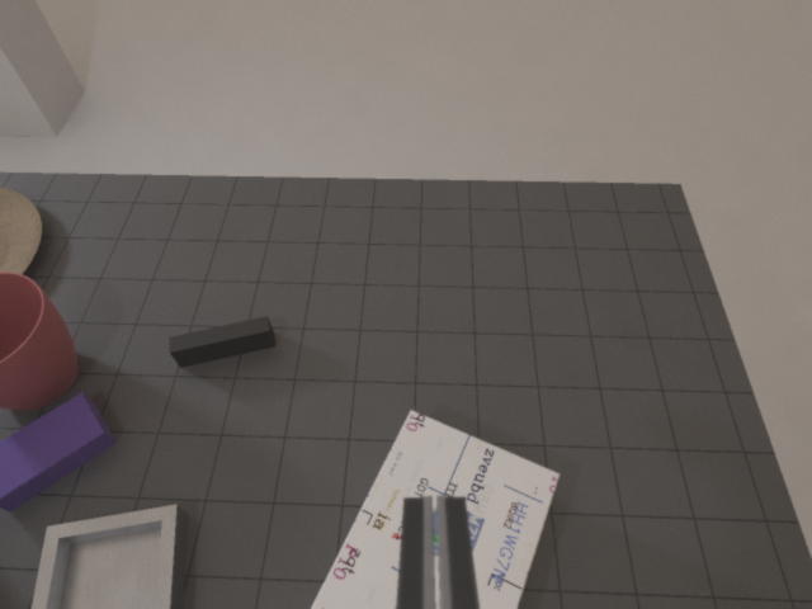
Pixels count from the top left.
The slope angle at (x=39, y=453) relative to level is 0 deg.
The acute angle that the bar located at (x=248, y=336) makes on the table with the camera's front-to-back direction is 76 deg.
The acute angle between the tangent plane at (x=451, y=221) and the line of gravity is 90 deg.
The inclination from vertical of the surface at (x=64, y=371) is 15 deg.
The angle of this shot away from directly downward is 35 deg.
